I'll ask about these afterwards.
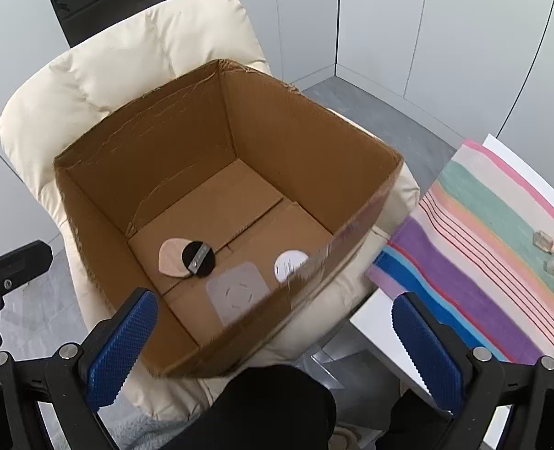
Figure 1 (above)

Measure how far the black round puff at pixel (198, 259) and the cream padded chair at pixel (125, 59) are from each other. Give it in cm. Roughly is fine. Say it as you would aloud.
Thirty-six centimetres.

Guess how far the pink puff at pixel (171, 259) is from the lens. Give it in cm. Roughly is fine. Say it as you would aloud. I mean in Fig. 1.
Forty-one centimetres.

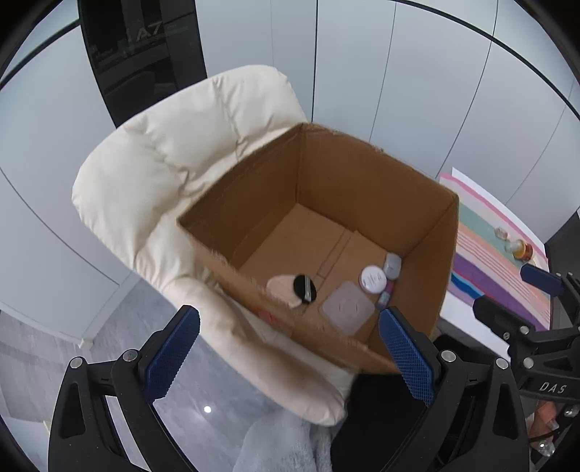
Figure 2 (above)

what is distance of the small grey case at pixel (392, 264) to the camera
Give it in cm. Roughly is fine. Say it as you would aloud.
Forty-three centimetres.

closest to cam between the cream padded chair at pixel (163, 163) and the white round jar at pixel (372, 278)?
The cream padded chair.

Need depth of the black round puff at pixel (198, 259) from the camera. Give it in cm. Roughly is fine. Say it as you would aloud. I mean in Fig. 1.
Thirty-nine centimetres.

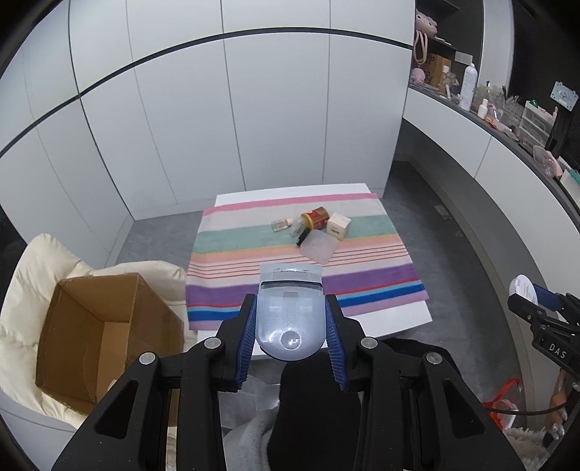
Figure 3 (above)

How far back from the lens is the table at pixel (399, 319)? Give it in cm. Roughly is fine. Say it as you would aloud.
Forty-four centimetres.

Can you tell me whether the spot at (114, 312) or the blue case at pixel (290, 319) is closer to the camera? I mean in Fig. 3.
The blue case at pixel (290, 319).

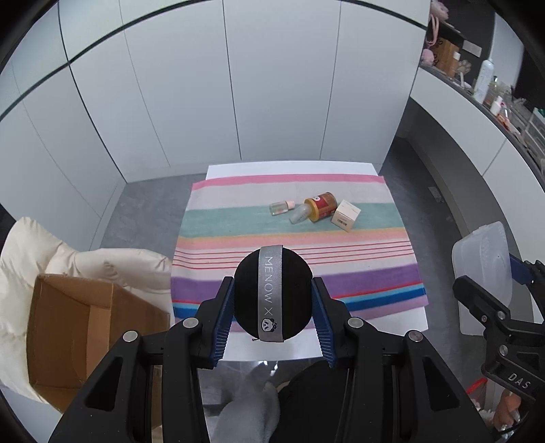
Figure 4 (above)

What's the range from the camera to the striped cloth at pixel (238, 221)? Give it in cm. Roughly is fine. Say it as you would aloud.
Fifty-one centimetres.

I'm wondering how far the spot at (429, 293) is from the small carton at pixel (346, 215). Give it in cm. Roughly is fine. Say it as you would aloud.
Eighty-two centimetres.

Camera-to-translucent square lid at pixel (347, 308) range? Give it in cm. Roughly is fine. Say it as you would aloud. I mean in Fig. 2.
Thirty-seven centimetres.

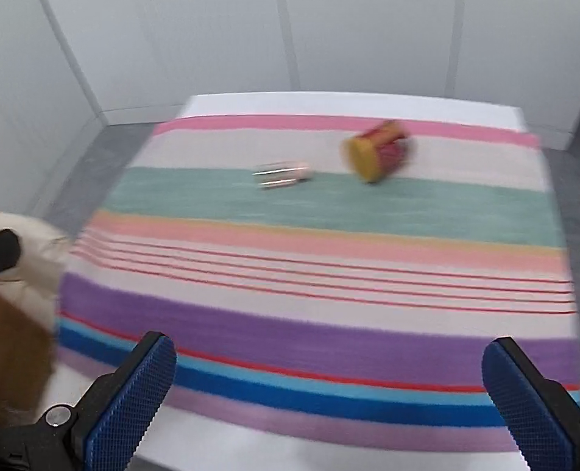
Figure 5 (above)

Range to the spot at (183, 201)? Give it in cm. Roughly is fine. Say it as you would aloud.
Forty-eight centimetres.

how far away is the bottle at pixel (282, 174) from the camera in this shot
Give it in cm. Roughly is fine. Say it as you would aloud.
Forty-five centimetres.

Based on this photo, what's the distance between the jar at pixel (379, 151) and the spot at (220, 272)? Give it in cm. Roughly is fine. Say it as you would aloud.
Twenty-two centimetres.

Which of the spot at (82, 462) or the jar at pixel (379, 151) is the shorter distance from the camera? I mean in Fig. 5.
The spot at (82, 462).

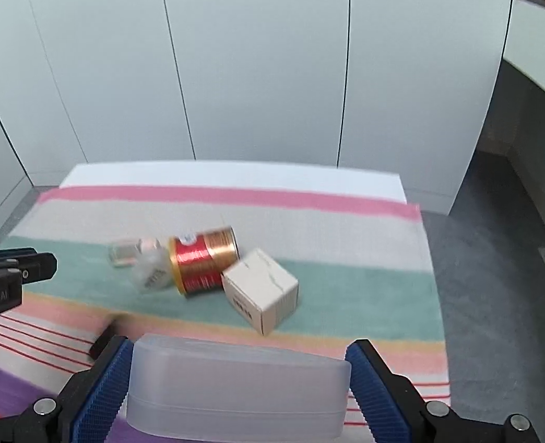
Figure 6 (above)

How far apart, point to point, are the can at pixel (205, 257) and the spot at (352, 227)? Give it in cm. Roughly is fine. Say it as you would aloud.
Eighteen centimetres.

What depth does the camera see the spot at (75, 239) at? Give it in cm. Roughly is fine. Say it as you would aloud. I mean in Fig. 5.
One hundred twelve centimetres.

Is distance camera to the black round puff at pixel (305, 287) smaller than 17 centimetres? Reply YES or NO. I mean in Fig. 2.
NO.

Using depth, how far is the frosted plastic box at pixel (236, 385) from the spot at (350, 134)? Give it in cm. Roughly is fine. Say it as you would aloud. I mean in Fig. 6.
Ninety-one centimetres.

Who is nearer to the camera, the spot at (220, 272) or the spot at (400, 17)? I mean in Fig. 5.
The spot at (220, 272).

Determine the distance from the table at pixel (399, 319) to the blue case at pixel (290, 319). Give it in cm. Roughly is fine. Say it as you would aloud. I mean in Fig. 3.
Forty-four centimetres.

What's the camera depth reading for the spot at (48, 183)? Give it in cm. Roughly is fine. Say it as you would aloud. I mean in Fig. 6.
One hundred twenty-one centimetres.

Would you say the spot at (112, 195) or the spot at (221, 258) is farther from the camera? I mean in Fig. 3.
The spot at (112, 195).

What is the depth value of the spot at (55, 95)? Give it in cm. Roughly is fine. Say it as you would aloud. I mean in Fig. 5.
One hundred fifteen centimetres.

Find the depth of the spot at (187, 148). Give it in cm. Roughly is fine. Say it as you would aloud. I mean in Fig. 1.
Forty-three centimetres.

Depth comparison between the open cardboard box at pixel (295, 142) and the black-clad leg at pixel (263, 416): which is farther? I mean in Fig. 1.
The open cardboard box.

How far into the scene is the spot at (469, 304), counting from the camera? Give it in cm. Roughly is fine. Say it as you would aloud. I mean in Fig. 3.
Eighty-nine centimetres.

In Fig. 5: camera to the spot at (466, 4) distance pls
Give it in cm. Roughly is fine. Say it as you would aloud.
Seventy-three centimetres.

